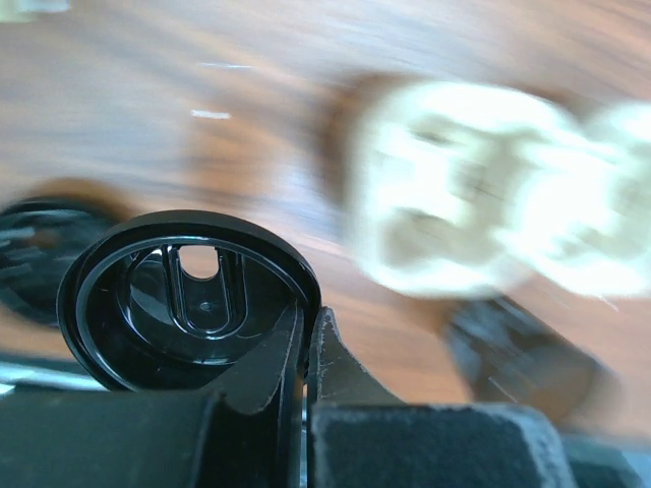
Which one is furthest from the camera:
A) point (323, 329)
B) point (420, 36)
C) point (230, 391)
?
point (420, 36)

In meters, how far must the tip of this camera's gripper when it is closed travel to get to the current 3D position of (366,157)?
0.107

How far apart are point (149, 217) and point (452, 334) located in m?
0.270

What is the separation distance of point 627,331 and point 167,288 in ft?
1.484

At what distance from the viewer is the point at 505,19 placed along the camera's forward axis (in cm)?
23.6

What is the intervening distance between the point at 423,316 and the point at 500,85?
18.3 centimetres

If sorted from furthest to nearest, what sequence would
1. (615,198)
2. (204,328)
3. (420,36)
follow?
(615,198) → (420,36) → (204,328)

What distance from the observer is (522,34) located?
24.2cm

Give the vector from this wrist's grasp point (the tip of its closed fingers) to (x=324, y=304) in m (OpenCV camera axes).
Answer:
(0.003, 0.019, 0.155)

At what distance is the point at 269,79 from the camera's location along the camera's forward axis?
0.733ft

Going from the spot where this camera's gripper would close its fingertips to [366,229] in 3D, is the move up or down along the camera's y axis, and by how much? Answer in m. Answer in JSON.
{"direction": "up", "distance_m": 0.034}

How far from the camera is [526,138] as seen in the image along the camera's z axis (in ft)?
0.650

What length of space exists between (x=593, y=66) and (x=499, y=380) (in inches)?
8.61

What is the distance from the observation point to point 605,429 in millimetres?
482

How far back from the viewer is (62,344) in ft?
0.891

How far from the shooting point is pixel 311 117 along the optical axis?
23.8 cm

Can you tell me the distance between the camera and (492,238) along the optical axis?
0.733 feet

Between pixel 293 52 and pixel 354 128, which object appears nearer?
pixel 293 52

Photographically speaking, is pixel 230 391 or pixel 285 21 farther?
pixel 285 21

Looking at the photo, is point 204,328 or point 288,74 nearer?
point 204,328

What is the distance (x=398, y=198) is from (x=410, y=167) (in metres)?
0.020

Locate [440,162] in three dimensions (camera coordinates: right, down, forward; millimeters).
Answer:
(64, -50, 233)

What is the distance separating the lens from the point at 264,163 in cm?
24.4

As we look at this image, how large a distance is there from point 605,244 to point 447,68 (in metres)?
0.151

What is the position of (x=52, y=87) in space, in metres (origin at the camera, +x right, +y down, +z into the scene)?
(-0.145, -0.083, 0.203)

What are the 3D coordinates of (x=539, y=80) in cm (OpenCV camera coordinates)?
(13.6, -10.9, 25.8)

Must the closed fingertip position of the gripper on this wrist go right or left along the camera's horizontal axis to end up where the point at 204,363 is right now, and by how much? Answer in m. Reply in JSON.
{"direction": "left", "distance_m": 0.041}
